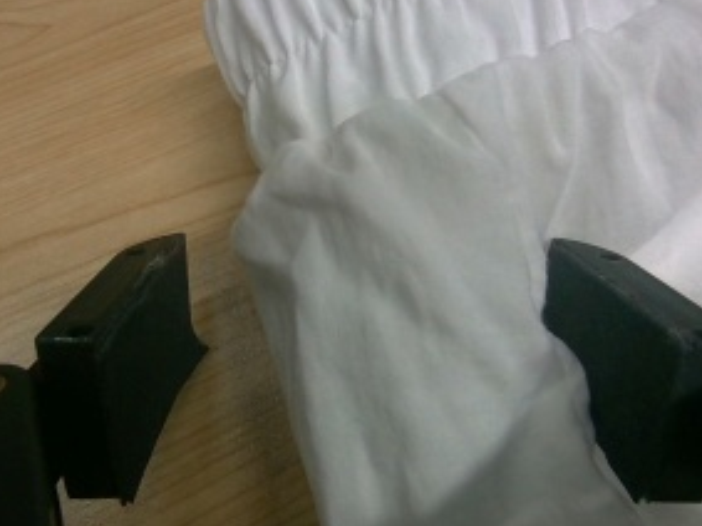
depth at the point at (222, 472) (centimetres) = 9.4
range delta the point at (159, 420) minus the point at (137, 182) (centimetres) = -3.7
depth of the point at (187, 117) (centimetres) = 12.7
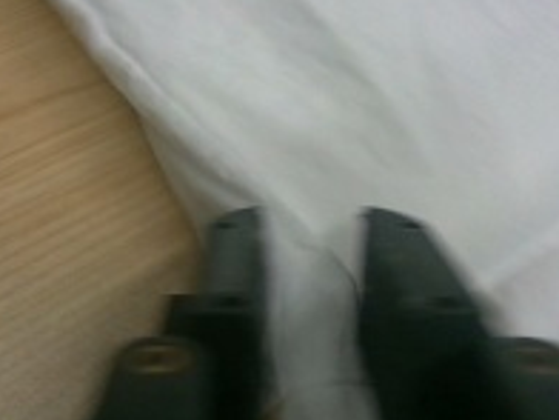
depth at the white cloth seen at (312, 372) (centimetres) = 9.2
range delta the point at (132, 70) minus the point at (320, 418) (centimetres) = 4.2
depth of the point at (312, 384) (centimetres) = 9.1
